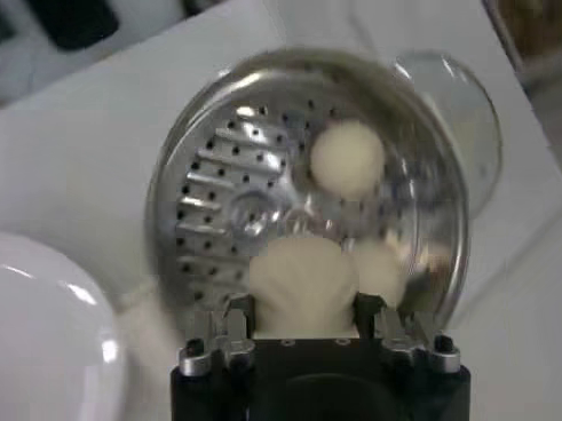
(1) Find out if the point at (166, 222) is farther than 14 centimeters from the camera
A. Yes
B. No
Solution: A. Yes
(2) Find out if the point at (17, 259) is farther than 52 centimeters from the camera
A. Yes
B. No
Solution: B. No
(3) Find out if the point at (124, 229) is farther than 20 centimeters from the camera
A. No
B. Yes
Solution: B. Yes
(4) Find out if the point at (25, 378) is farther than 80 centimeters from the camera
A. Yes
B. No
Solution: B. No
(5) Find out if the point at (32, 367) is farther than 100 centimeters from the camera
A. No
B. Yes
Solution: A. No
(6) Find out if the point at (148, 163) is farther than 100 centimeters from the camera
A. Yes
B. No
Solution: B. No
